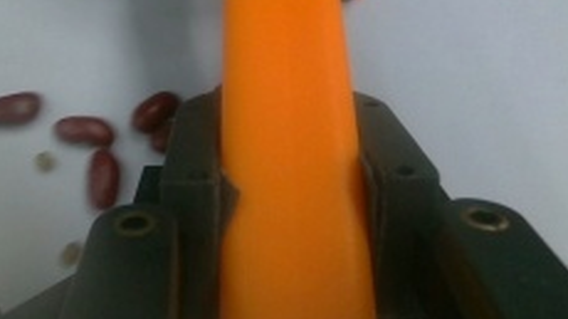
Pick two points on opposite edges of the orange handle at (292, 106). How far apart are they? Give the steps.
Physical size ≈ 2.0 cm
Edges: (222, 109), (350, 104)
Apparent size = √((350 − 222)² + (109 − 104)²) = 128 px
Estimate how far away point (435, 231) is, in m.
0.070
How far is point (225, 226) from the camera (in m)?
0.079
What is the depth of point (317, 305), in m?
0.071
